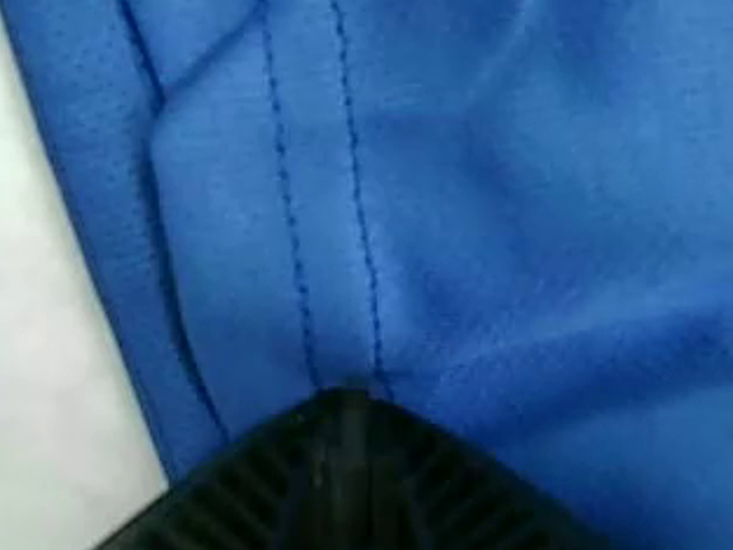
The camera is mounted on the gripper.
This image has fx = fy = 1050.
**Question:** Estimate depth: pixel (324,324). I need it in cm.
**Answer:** 12.1 centimetres

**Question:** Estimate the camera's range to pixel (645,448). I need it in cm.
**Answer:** 12.8 centimetres

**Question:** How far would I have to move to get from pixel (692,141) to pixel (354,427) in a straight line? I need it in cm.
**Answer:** 5.0 centimetres

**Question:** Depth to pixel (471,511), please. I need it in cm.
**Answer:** 10.3 centimetres

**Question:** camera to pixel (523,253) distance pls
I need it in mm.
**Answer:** 120 millimetres

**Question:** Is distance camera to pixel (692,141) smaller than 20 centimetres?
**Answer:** yes

